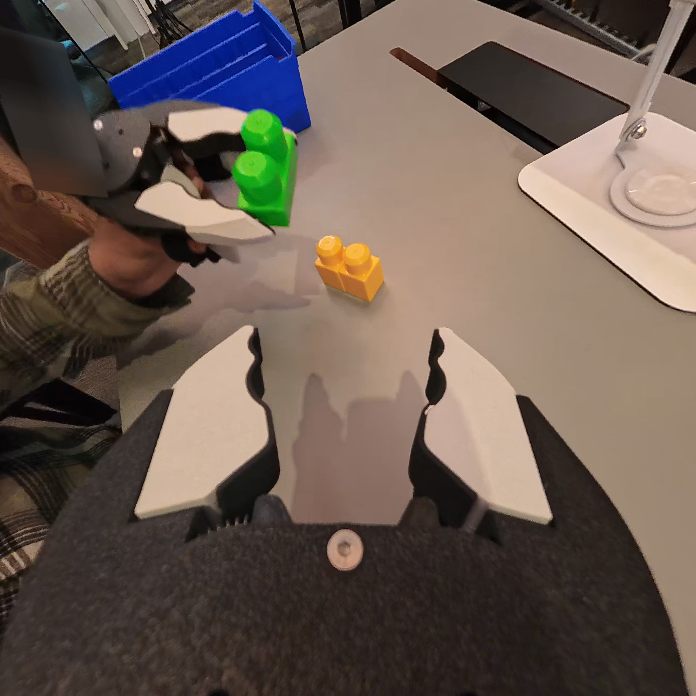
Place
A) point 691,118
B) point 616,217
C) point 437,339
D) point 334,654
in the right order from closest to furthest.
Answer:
point 334,654
point 437,339
point 616,217
point 691,118

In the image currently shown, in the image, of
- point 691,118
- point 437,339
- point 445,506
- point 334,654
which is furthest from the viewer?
point 691,118

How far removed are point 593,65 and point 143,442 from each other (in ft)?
2.039

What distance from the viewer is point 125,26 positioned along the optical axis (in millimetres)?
3157

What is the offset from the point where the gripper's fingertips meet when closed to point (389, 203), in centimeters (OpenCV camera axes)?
(5.3, -17.4, 22.7)

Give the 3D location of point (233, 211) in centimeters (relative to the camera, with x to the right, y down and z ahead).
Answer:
(-7.5, -9.0, 19.2)

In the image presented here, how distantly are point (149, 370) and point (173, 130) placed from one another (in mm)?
261

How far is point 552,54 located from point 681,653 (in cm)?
64.3

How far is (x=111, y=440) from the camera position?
1.366ft

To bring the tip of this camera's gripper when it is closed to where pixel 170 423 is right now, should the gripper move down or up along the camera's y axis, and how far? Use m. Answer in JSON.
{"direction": "down", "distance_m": 0.029}

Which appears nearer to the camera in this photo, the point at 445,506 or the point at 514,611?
the point at 514,611

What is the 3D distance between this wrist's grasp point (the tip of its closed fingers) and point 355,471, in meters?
0.162

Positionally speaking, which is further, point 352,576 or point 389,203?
point 389,203

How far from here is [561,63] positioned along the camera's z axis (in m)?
0.396

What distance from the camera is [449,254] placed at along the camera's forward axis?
320mm

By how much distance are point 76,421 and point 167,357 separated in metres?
0.302

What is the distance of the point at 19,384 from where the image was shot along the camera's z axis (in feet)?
0.970

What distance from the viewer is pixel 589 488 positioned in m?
0.063

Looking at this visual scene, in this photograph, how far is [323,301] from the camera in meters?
0.335

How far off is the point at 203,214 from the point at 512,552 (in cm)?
22.6

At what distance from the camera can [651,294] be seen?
253mm

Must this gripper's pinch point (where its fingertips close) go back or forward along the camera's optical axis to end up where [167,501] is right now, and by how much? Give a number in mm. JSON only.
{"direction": "back", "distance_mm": 84}

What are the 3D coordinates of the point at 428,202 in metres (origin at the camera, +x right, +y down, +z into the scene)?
(0.098, -0.178, 0.356)

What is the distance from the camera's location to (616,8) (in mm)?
1521

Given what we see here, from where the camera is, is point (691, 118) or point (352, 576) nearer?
point (352, 576)

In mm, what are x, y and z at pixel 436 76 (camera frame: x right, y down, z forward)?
(140, -428, 460)

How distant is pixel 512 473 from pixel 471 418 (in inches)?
0.67
